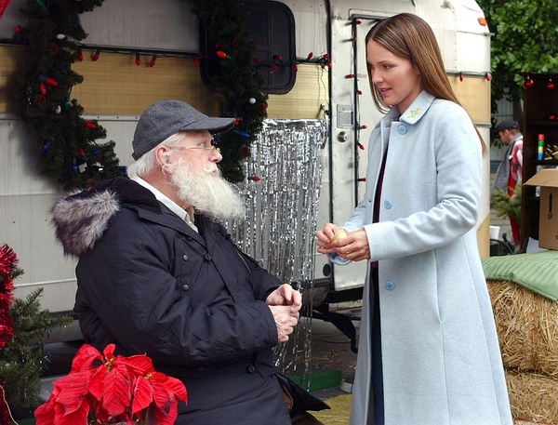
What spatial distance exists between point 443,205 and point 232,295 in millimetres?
785

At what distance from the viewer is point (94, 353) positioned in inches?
95.3

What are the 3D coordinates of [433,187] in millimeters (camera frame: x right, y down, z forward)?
(545, -88, 3031)

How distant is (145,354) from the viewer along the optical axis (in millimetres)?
2451

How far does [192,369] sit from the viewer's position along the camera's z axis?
280cm

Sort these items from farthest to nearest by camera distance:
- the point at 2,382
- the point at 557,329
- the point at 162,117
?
the point at 557,329, the point at 2,382, the point at 162,117

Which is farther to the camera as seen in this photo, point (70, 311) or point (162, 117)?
point (70, 311)

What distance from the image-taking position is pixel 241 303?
2.87 metres

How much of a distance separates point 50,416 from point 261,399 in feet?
2.57

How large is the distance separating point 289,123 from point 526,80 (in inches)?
153

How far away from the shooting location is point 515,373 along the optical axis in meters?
4.70

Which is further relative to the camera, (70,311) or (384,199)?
(70,311)

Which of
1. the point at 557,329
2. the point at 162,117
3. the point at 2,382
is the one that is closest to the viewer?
the point at 162,117

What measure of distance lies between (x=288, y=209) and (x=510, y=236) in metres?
8.75

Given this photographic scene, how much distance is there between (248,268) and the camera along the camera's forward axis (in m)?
3.31

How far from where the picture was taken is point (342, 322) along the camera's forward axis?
20.8ft

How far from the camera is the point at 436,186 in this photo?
3.02 metres

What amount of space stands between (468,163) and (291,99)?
295cm

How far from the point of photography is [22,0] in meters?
4.52

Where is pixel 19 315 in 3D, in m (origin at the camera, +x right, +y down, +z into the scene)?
(-1.15, 0.46, 3.84)

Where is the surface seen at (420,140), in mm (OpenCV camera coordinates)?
(507, -256, 3078)

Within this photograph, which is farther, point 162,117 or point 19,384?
point 19,384

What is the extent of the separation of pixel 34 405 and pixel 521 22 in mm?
11155
